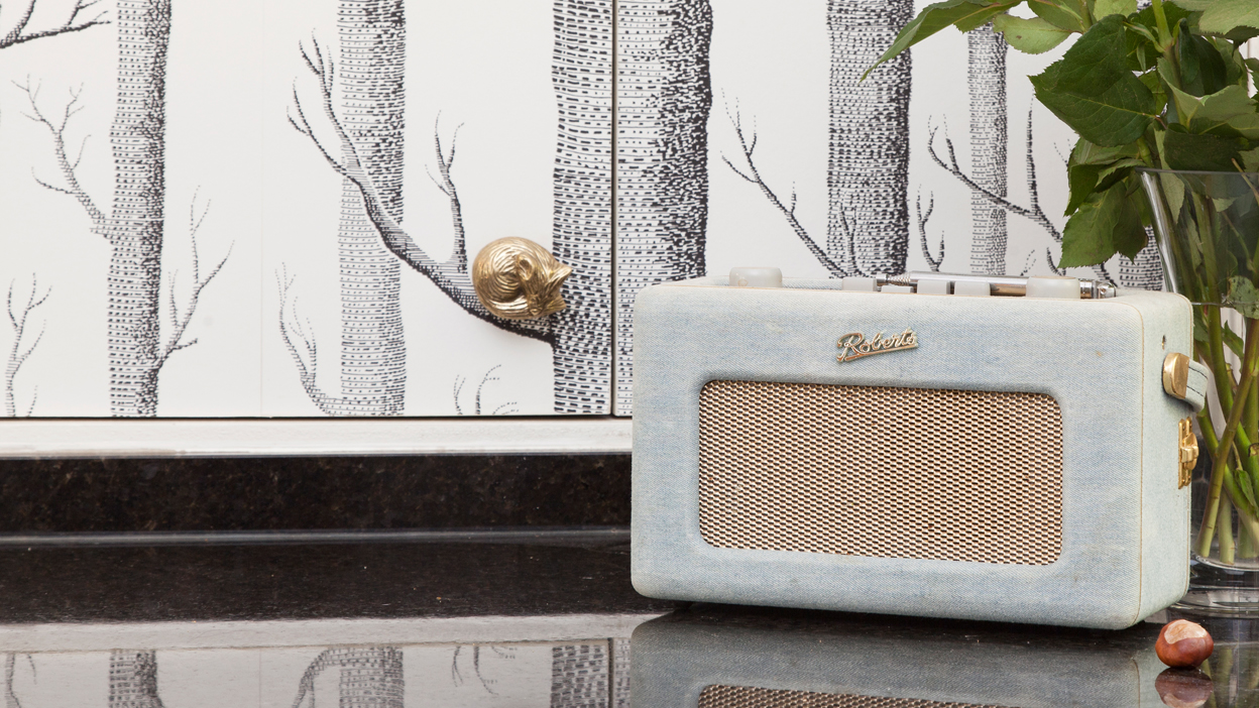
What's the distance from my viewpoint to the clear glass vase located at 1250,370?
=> Somewhere near 991 mm.
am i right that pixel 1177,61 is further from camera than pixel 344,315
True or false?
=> false
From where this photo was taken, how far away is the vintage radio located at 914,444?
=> Its depth is about 956 mm.
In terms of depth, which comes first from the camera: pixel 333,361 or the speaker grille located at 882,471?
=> The speaker grille located at 882,471 is closer.
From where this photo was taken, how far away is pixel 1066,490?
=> Close to 935 mm.
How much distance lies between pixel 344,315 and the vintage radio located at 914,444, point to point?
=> Roughly 363 mm.
